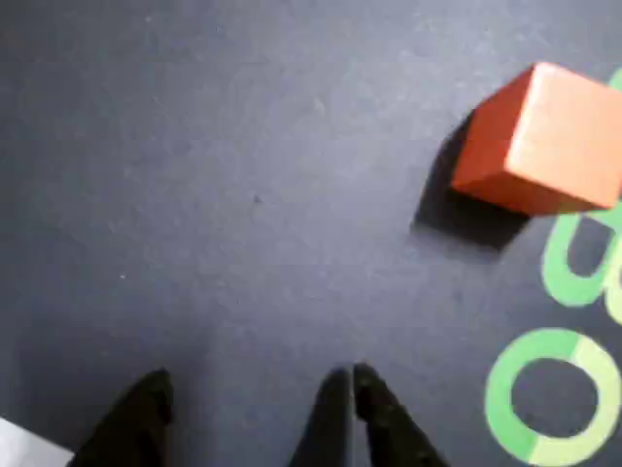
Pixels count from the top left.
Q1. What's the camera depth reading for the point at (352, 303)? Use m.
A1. 0.095 m.

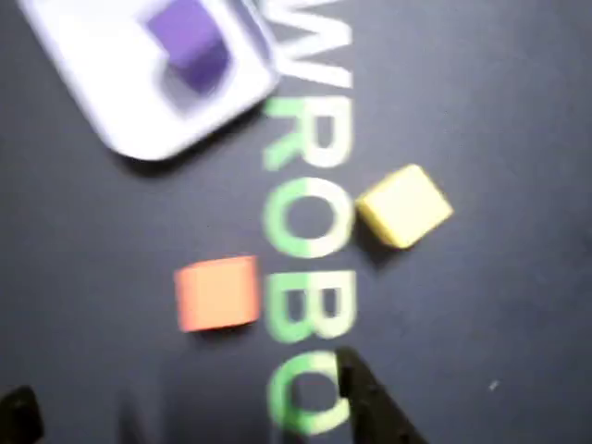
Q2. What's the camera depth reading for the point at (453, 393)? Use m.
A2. 0.162 m.

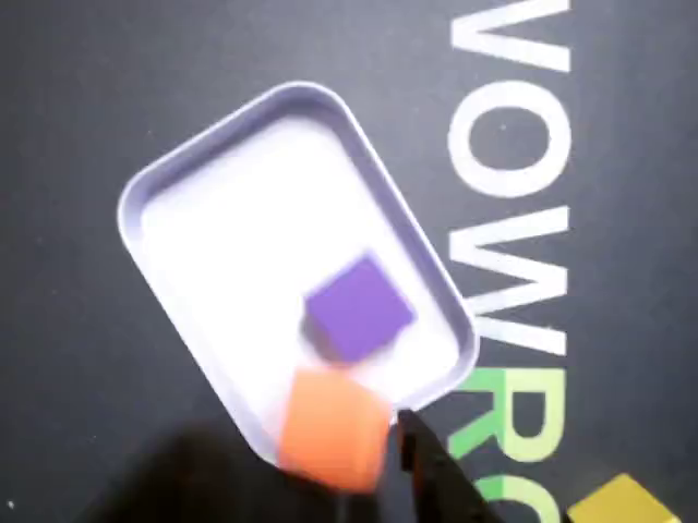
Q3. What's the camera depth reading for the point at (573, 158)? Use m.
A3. 0.152 m.

